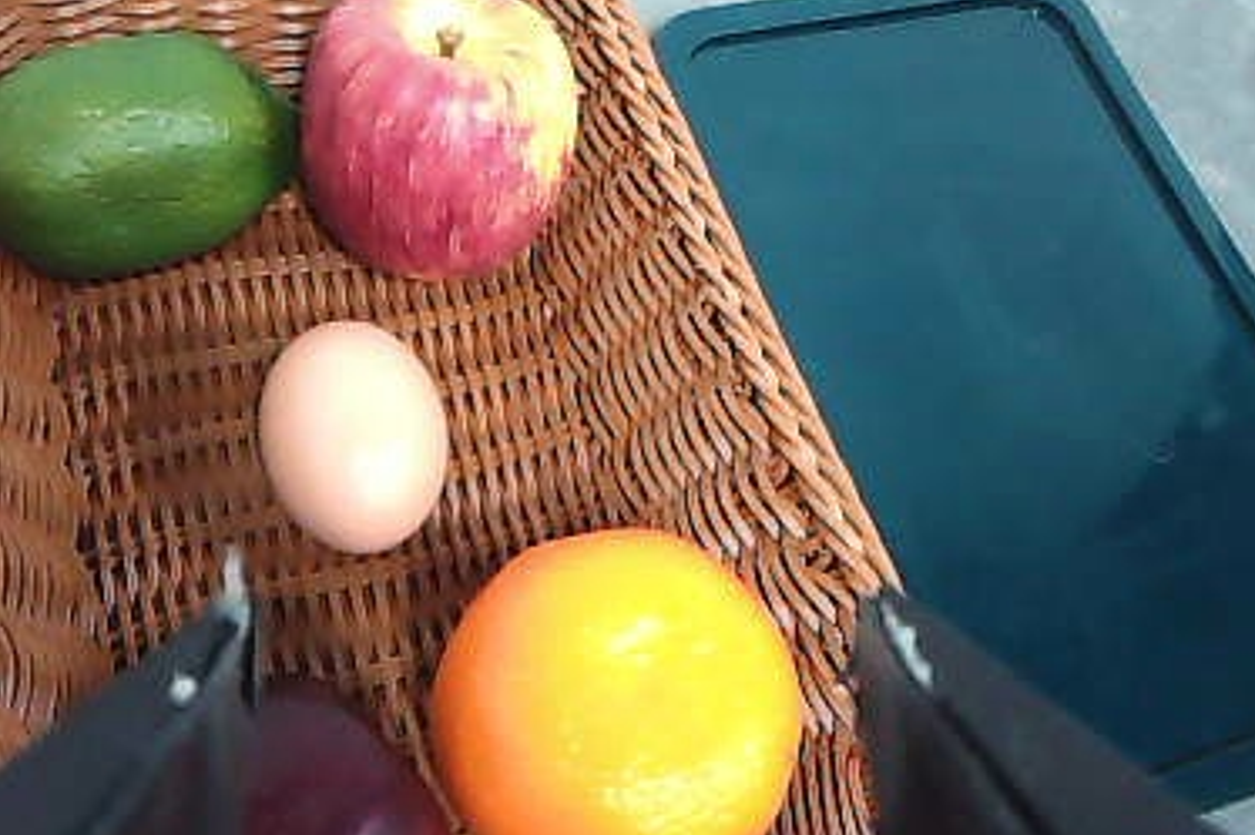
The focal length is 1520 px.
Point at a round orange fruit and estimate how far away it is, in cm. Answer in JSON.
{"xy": [615, 689], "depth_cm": 30.2}
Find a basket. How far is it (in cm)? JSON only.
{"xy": [72, 464], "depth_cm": 36.6}
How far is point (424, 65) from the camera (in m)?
0.36
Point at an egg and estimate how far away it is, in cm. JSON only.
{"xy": [354, 427], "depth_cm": 34.5}
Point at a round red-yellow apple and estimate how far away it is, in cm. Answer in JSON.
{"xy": [437, 129], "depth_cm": 36.0}
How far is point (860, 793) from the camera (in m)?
0.33
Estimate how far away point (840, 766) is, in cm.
33.6
